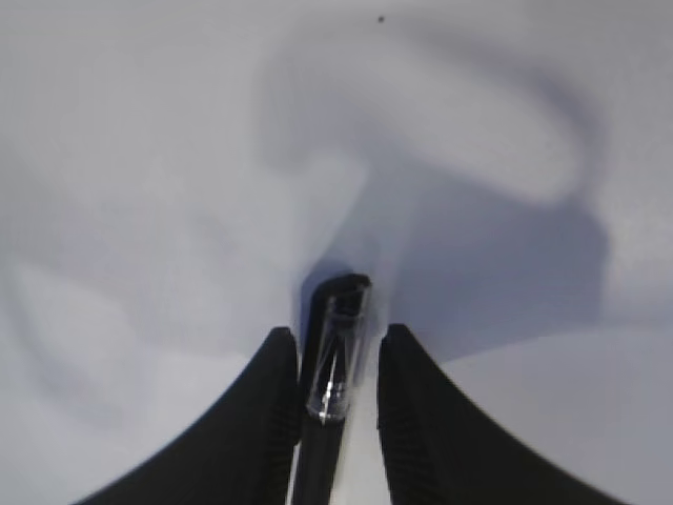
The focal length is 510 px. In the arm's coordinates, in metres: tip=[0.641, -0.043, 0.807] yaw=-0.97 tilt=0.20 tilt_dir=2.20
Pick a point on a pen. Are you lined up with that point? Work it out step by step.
Pen: pixel (334, 337)
Going straight down, the gripper lands at: (333, 340)
Error right in the image ≈ 0.001 m
Error up in the image ≈ 0.001 m
Image right, in the arm's axes = (cos(yaw), sin(yaw)) = (cos(-0.97), sin(-0.97)) = (0.565, -0.825)
Image up, in the arm's axes = (-sin(yaw), cos(yaw)) = (0.825, 0.565)
Move = error right × image right + error up × image up = 0.001 × (0.565, -0.825) + 0.001 × (0.825, 0.565) = (0.001, 0.000) m
Goal = tip + move = (0.641, -0.043) + (0.001, 0.000) = (0.642, -0.043) m
Length of the move = √(0.001² + 0.000²) = 0.001 m
Lined up (within 0.02 m)? 0.001 < 0.02, so yes
